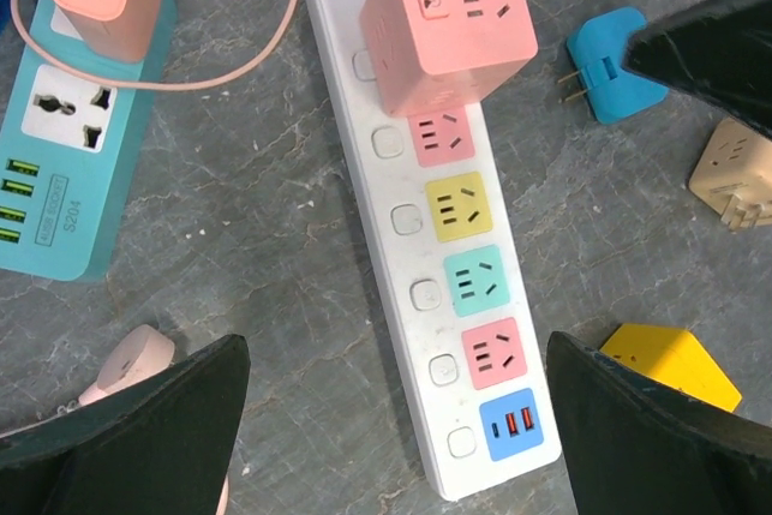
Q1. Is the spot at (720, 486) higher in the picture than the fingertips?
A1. no

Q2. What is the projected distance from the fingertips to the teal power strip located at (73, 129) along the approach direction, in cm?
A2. about 12.6cm

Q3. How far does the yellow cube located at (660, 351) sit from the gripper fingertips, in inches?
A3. about 8.2in

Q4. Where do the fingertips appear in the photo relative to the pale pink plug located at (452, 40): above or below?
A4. below

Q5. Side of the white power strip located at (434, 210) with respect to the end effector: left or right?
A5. right

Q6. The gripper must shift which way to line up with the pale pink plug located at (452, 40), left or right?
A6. right

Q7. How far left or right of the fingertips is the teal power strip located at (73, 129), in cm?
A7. 14.9cm to the left

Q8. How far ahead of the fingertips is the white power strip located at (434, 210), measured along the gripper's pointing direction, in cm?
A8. about 12.9cm

